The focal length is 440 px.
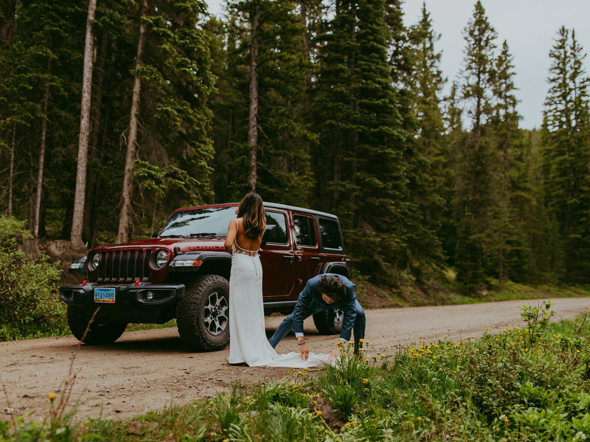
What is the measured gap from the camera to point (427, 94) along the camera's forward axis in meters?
38.0

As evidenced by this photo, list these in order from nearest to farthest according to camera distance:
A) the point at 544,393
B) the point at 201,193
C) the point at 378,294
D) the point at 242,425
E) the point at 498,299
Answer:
the point at 242,425
the point at 544,393
the point at 201,193
the point at 378,294
the point at 498,299

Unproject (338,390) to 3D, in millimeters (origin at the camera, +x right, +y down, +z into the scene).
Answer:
(376, 1462, 3839)

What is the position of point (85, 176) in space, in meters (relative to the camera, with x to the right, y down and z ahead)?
(-7.66, -1.61, 15.96)

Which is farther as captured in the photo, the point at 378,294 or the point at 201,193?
the point at 378,294

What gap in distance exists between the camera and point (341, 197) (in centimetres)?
2164

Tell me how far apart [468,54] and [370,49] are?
16885mm

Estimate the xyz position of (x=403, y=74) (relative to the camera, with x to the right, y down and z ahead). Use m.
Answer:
(6.35, -8.61, 26.17)

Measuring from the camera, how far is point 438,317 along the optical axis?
43.2 feet

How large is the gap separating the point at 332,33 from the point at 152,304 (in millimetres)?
18941

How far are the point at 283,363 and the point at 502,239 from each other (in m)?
34.1

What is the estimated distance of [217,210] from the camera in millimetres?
7433

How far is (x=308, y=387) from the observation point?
422cm

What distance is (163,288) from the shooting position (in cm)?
570

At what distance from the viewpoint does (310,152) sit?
2294 cm

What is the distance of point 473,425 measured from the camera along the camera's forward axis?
3467mm

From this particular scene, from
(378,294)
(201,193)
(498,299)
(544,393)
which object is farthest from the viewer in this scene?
(498,299)

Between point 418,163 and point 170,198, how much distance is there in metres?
15.7

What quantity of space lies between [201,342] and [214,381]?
1529mm

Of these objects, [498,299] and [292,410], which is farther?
[498,299]

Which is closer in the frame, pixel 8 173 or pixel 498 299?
pixel 8 173

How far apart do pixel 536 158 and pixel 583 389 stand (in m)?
68.1

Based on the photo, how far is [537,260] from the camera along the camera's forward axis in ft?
143
